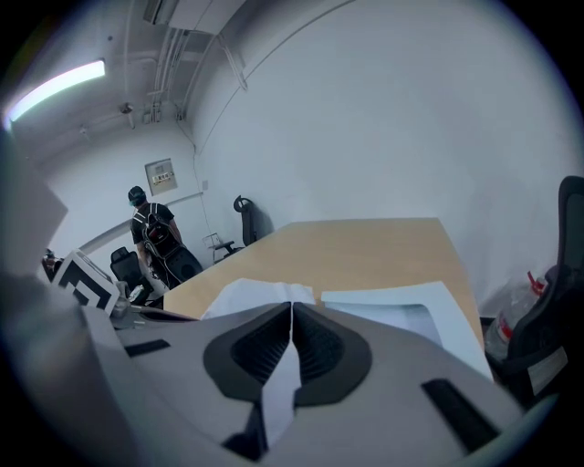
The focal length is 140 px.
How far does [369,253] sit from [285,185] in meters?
0.86

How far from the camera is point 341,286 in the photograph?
36.2 centimetres

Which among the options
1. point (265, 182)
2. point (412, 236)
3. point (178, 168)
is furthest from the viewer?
point (178, 168)

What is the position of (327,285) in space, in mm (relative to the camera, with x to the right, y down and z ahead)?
(95, 155, 384)

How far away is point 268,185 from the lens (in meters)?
1.22

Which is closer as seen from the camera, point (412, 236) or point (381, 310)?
point (381, 310)

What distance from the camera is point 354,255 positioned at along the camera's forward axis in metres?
0.49

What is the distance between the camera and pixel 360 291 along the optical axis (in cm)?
25.1

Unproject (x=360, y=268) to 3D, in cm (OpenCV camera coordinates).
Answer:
(21.1, 11.3, 40.8)

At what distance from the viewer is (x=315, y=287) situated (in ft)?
1.28

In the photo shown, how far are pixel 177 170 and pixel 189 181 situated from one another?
0.30 m

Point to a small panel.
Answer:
(161, 176)

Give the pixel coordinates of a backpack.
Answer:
[154, 232]

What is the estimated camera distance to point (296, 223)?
3.794ft

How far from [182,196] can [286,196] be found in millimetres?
2196

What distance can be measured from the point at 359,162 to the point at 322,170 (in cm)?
24.7

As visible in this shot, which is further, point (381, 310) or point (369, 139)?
point (369, 139)

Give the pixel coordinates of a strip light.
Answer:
(55, 88)

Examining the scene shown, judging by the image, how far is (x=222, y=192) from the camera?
6.162ft

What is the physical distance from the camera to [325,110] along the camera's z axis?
0.66 m
